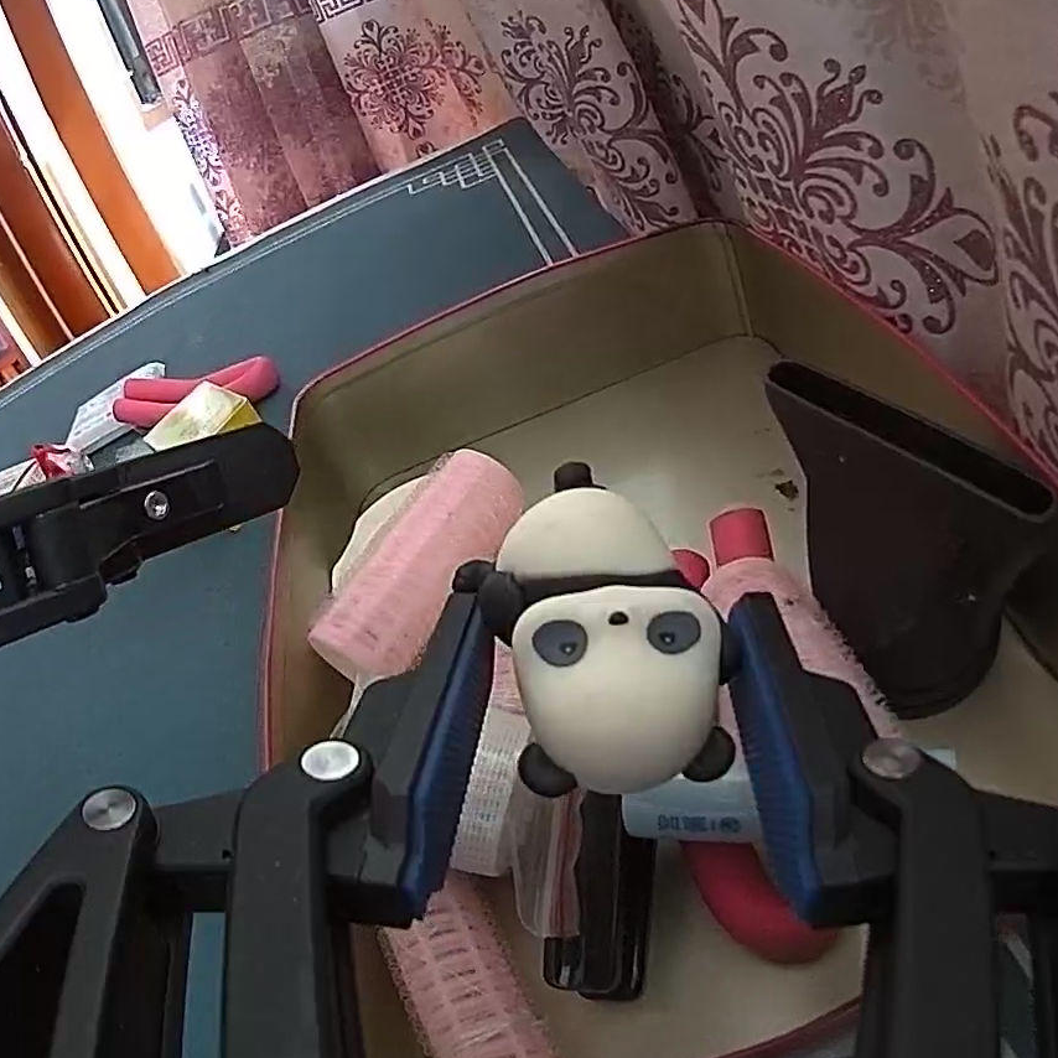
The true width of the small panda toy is 3 centimetres.
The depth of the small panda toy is 10 centimetres.
